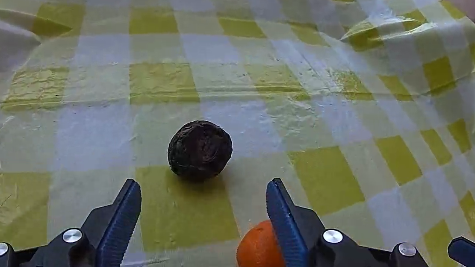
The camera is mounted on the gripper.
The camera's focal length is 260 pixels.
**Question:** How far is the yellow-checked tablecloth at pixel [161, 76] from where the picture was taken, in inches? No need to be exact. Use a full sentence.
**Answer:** In this image, the depth of the yellow-checked tablecloth at pixel [161, 76] is roughly 9 in.

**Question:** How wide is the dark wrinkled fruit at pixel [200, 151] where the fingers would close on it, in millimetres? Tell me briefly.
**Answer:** The dark wrinkled fruit at pixel [200, 151] measures 36 mm across.

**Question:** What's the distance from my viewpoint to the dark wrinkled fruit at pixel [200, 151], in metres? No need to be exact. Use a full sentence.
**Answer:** The z-distance from the camera to the dark wrinkled fruit at pixel [200, 151] is 0.16 m.

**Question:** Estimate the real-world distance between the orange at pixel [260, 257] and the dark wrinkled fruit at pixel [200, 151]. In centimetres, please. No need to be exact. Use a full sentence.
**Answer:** The orange at pixel [260, 257] and the dark wrinkled fruit at pixel [200, 151] sit about 7 cm from each other.

